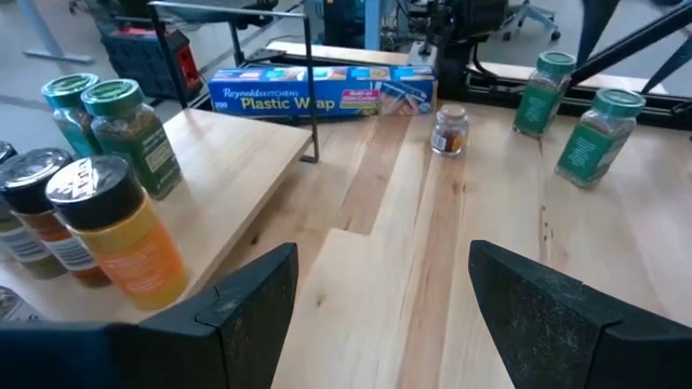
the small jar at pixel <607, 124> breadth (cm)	5.2
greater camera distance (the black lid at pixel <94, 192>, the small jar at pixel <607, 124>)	small jar
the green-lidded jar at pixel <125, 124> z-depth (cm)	29.5
